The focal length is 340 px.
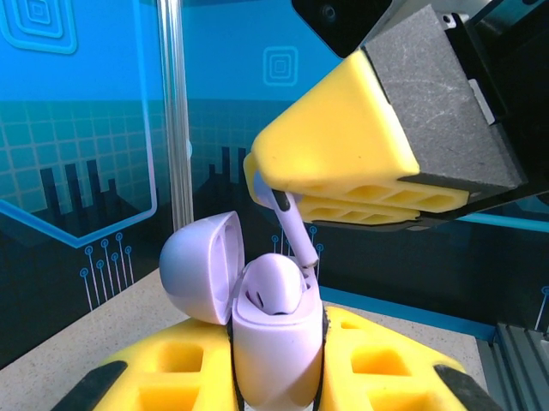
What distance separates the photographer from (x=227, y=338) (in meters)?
0.075

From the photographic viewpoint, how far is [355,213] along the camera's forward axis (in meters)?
0.115

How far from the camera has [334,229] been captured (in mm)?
728

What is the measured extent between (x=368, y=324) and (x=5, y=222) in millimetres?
606

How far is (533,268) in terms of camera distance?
23.39 inches

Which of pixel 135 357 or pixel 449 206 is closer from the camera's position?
pixel 135 357

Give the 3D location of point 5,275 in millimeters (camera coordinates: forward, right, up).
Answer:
(512, -417, -109)

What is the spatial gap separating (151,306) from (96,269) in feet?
0.433

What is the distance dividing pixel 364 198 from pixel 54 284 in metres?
0.661

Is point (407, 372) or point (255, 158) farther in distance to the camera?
point (255, 158)

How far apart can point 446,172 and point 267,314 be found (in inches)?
2.13

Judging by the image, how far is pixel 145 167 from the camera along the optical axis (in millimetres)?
751

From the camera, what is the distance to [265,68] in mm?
692

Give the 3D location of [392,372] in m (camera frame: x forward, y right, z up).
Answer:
(0.066, 0.023, -0.033)

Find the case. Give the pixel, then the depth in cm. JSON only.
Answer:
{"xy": [267, 364], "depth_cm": 6.7}

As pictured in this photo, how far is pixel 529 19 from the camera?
10.1 centimetres

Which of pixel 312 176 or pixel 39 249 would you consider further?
pixel 39 249

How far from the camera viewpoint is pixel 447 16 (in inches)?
3.96
